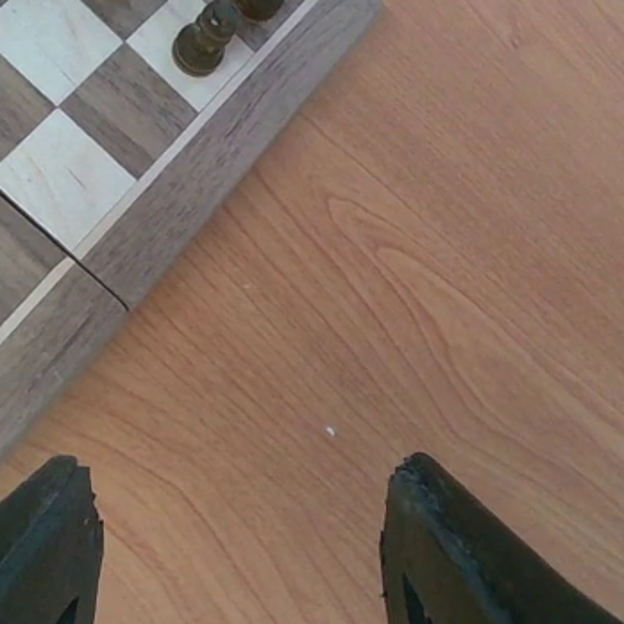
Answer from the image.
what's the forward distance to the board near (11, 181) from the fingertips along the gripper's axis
about 10.7 cm

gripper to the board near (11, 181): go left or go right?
left

